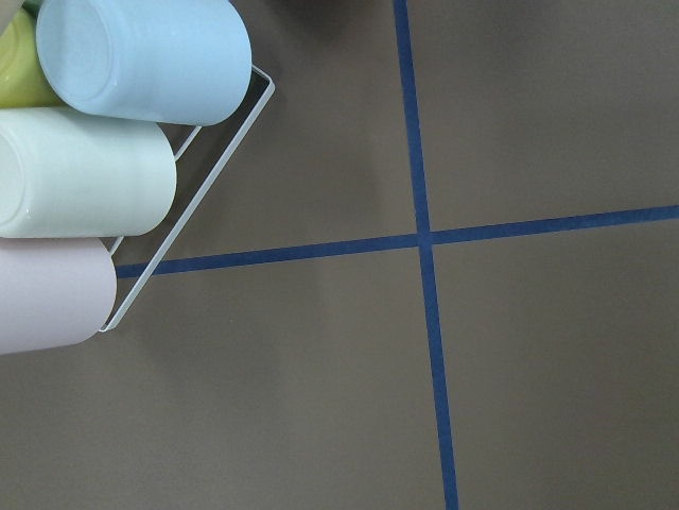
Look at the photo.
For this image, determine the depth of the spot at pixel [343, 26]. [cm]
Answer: 36.3 centimeters.
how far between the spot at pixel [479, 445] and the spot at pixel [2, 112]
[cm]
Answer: 36.4 centimeters.
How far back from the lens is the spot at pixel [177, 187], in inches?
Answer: 14.5 inches.
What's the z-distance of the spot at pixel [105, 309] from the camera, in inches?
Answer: 11.1 inches.
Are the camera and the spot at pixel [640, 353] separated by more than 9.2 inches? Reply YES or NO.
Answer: YES.
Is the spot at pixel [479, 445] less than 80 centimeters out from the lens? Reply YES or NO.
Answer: YES.
